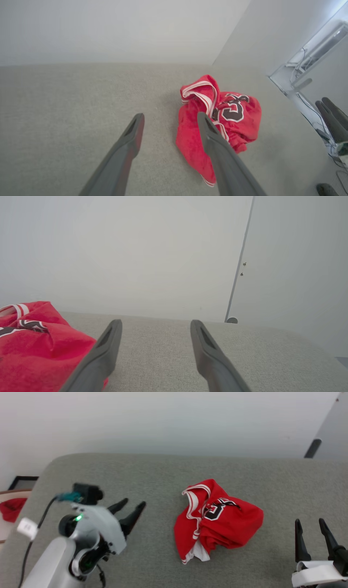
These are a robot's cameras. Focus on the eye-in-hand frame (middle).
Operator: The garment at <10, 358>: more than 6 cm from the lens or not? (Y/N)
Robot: Y
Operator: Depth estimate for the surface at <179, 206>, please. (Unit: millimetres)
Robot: 529 mm
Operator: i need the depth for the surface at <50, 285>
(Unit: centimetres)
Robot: 59.8 cm
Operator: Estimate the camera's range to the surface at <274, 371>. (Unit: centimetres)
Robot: 32.1 cm
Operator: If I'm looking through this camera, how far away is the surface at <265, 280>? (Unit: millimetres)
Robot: 680 mm
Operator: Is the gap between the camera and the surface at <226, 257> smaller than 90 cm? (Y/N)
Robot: Y
